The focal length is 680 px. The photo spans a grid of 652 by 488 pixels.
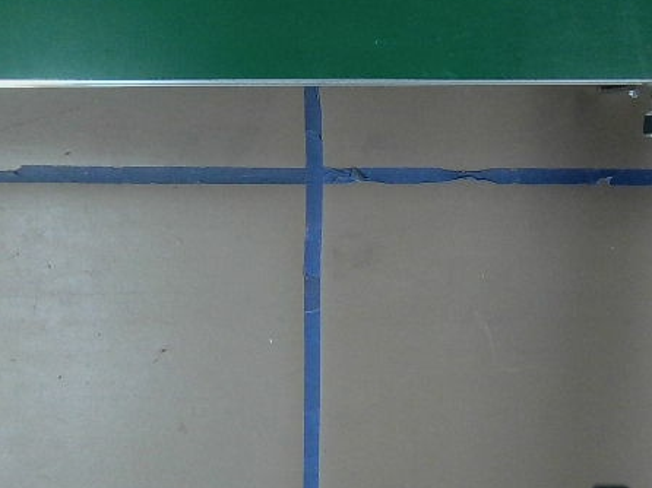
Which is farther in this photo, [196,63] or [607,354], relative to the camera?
[607,354]

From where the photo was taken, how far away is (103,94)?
0.40 m

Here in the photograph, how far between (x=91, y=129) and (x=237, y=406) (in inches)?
7.59

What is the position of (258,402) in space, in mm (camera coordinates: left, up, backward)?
(43, -101, -430)

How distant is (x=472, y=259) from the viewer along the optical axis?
0.42 meters

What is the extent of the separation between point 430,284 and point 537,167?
3.79 inches

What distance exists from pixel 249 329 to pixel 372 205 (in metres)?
0.11

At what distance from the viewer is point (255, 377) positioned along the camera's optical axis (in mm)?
428

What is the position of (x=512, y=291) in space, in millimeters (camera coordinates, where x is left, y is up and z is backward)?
(-117, -30, -422)

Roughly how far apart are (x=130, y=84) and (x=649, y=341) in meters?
0.35

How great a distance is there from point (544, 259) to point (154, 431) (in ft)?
0.89

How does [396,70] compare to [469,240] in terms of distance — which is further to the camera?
[469,240]

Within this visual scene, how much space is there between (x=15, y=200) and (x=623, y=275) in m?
0.38

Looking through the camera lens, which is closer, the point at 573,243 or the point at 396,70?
the point at 396,70

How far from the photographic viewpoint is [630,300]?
1.392 ft

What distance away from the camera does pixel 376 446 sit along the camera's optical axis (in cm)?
43.6

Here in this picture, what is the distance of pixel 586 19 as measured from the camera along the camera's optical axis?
0.33 m

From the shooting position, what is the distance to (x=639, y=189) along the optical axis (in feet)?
1.36

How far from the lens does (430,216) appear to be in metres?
0.41

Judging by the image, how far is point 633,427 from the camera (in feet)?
1.43

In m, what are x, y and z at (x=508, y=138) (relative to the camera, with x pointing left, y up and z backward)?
(-0.110, 0.064, -0.407)
